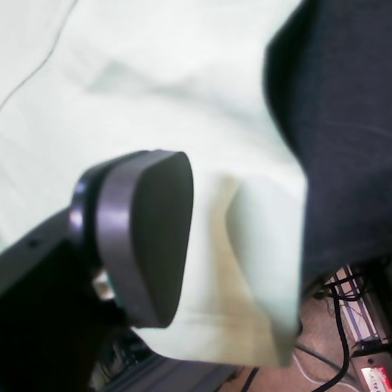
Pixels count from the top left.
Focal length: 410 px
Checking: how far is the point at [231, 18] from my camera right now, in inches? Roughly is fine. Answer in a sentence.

The distance from the camera to the point at [231, 18] is 5 inches.

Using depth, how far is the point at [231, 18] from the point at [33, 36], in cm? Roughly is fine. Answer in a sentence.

In the real scene, the point at [231, 18] and the point at [33, 36] are separated by 9 centimetres, point to point.

